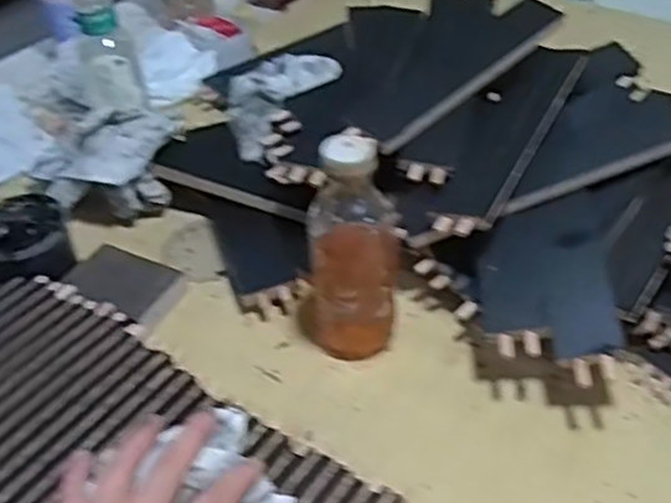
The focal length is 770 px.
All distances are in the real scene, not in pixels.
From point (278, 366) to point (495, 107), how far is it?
0.34 metres

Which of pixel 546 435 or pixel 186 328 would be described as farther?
pixel 186 328

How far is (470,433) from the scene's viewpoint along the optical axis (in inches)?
24.82

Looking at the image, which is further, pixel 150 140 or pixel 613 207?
pixel 150 140

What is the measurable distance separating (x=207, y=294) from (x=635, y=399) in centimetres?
40.7

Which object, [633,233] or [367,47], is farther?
[367,47]

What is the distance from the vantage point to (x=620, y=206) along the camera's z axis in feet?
2.27

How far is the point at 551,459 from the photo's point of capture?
60.7cm

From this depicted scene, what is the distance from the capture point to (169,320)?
0.72 meters

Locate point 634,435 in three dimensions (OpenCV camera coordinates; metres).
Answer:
(0.246, 0.152, 0.615)

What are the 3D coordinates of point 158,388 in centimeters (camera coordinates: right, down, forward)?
(-13.5, 10.5, 62.2)

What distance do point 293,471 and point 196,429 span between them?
92mm

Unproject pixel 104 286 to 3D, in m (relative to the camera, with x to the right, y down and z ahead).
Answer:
(-0.211, 0.032, 0.746)

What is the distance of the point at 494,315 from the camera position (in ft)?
2.07

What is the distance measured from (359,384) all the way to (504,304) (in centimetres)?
14.6

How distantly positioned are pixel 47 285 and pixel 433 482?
0.39 metres

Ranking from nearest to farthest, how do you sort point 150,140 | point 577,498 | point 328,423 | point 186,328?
point 577,498, point 328,423, point 186,328, point 150,140

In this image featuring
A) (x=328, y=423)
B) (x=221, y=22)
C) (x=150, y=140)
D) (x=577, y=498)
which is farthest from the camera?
(x=221, y=22)

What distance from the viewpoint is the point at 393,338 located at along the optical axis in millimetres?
713

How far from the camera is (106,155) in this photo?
81.0cm

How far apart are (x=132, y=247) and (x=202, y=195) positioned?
89mm

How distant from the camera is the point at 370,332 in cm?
70.4

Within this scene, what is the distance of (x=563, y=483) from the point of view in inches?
23.24
